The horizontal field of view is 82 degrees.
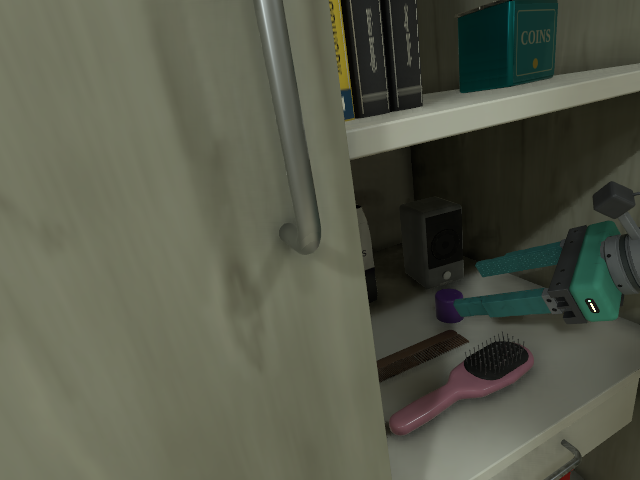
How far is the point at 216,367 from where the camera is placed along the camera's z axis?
0.186 m

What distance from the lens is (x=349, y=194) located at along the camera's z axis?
0.192 metres

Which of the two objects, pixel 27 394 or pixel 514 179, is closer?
pixel 27 394

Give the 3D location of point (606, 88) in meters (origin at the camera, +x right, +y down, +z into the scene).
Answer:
(0.236, -0.125, 0.302)

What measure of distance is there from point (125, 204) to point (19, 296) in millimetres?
53

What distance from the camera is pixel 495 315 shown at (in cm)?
46.0

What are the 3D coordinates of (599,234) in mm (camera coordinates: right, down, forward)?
(320, -6, 419)

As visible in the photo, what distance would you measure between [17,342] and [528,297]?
45.1 cm

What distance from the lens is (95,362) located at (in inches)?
6.37

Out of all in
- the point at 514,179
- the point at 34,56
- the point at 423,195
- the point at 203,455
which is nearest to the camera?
the point at 34,56

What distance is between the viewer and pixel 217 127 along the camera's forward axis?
157 mm

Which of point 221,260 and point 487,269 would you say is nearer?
point 221,260

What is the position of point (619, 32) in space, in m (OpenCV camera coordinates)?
(0.380, -0.263, 0.465)

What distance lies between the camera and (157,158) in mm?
151

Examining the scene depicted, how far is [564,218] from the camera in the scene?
0.600 metres

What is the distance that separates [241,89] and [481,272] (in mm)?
500

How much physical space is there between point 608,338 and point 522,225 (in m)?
0.230

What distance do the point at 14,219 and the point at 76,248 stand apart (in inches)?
0.88

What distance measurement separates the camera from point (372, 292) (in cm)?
71.2

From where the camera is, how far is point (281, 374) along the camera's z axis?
204 mm

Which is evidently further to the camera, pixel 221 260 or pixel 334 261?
pixel 334 261

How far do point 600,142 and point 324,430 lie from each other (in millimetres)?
555

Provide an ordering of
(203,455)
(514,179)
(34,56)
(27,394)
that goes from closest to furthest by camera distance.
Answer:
(34,56) → (27,394) → (203,455) → (514,179)
